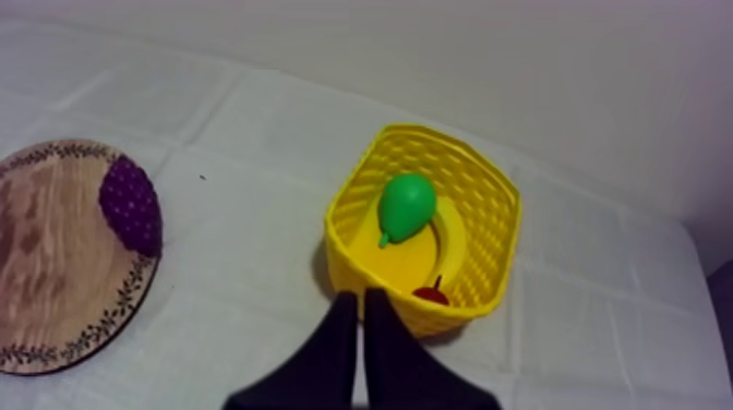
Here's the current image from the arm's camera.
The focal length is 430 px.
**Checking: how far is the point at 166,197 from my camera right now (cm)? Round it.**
44cm.

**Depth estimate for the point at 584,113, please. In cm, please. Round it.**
61cm.

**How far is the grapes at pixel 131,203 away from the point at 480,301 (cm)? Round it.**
35cm.

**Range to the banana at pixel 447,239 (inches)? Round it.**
19in.

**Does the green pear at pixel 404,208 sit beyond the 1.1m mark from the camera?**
No.

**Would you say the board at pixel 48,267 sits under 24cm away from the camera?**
No.

